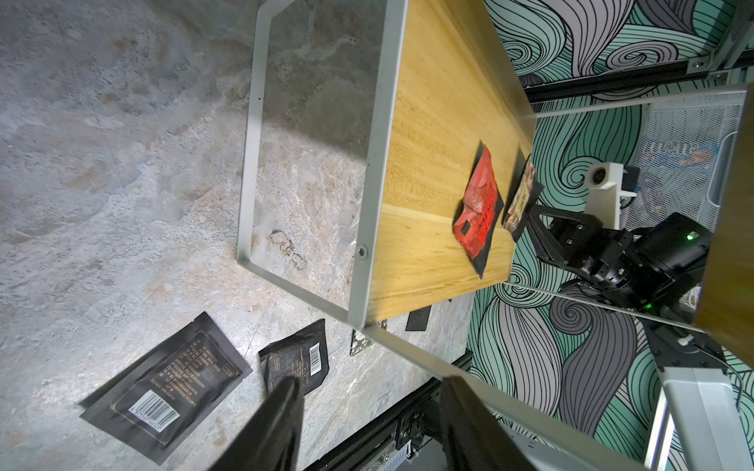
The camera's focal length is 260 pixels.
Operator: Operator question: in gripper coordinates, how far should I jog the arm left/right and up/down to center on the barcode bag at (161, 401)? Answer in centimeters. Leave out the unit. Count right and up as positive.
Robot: [-16.9, -11.5]
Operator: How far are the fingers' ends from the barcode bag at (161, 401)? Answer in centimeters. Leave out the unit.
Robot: 21.6
